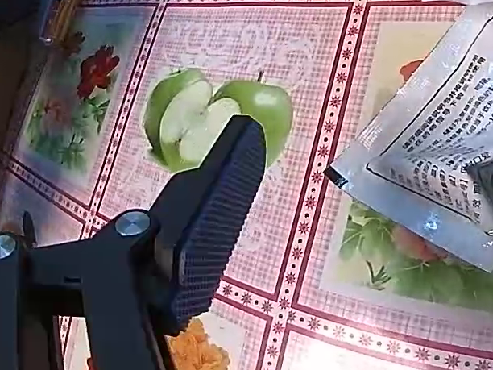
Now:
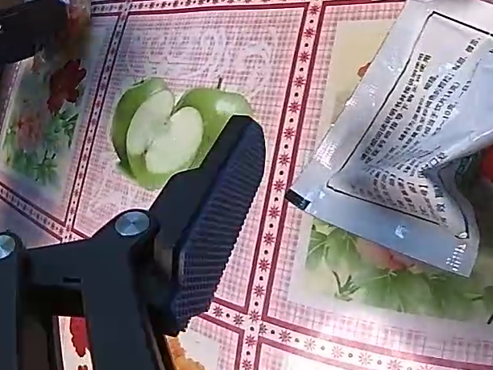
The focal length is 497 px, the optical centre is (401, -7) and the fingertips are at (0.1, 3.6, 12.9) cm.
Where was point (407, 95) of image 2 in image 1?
[457, 93]
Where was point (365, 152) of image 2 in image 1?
[408, 142]
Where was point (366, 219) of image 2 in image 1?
[404, 208]
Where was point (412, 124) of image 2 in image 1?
[458, 121]
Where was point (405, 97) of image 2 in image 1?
[455, 94]
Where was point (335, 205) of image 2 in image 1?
[375, 192]
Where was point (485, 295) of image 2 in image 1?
out of view
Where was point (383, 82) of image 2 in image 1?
[435, 78]
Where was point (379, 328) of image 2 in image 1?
[409, 317]
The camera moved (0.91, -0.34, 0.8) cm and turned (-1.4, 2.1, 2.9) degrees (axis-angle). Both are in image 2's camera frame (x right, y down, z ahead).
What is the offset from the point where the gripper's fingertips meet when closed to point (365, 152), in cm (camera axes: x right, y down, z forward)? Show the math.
In image 1: (408, 142)
Lens distortion: small
Corrected for the turn = (408, 142) rotated by (1.4, -2.1, -2.9) degrees = (397, 129)
Disparity in x = 397 - 365 = 32 px
Pixels from centre = 397 - 401 = -4 px
Depth = (focal length * move right - pixels from centre * move ahead) / disparity = (497 * 0.91 - (-4) * 0.8) / 32 = (452.27 - (-3.2)) / 32 = 455.47 / 32 = 14.2 cm
Right of the camera ~ -1.1 cm
Down from the camera ~ 4.7 cm
From the fingertips = (right, down, depth) - fingertips = (-1.1, 4.7, 14.2) - (0.1, 3.6, 12.9) = (-1.2, 1.1, 1.3) cm
Between the fingers? maybe
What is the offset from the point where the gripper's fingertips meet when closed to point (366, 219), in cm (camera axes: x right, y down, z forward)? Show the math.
In image 1: (404, 208)
Lens distortion: too large to triangulate
Estimated depth ~ 13.1 cm
Right of the camera ~ -1.0 cm
Down from the camera ~ 6.4 cm
From the fingertips = (right, down, depth) - fingertips = (-1.0, 6.4, 13.1) - (0.1, 3.6, 12.9) = (-1.1, 2.8, 0.2) cm
Between the fingers? no
